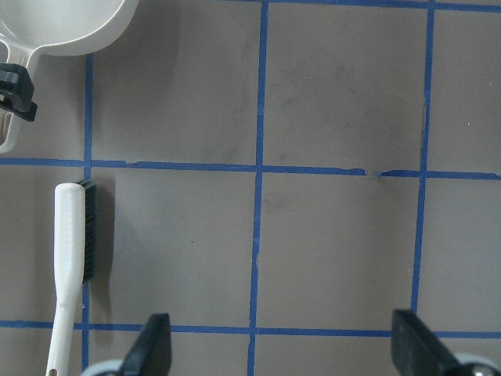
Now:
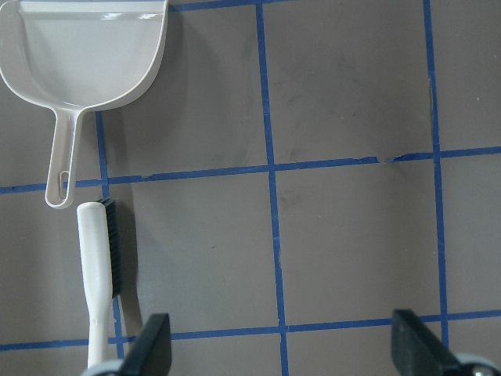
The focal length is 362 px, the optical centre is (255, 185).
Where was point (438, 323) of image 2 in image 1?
hidden
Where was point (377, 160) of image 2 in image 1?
[364, 173]
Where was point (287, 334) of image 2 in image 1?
[257, 336]
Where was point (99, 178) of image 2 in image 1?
[82, 159]
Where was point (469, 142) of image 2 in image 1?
[455, 165]
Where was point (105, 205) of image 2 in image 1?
[85, 188]
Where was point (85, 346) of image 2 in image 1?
[48, 329]
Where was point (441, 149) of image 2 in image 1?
[428, 169]
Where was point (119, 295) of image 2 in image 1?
[89, 281]
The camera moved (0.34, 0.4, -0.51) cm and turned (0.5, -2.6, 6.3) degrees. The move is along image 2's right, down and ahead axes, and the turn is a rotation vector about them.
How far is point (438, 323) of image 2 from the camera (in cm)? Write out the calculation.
In image 1: hidden, so can't triangulate
Depth by eye: about 52.7 cm
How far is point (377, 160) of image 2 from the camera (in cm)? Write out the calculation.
In image 1: (364, 173)
Lens distortion: small
With the camera's turn undone = (364, 173) rotated by (-0.5, 2.6, -6.3) degrees = (380, 163)
Parallax in x = 380 - 377 = 3 px, too small to triangulate
Depth by eye: about 51.6 cm
